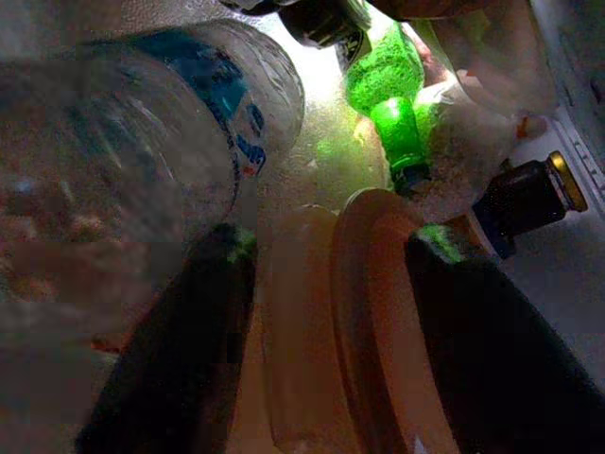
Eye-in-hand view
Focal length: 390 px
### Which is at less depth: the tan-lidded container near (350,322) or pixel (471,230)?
the tan-lidded container near (350,322)

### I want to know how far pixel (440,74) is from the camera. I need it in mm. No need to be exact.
roughly 358 millimeters

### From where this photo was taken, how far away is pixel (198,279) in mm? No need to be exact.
roughly 72 millimeters

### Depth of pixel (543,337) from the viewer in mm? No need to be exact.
roughly 62 millimeters

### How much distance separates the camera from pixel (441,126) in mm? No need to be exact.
roughly 328 millimeters

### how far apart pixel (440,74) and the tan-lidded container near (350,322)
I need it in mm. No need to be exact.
roughly 335 millimeters

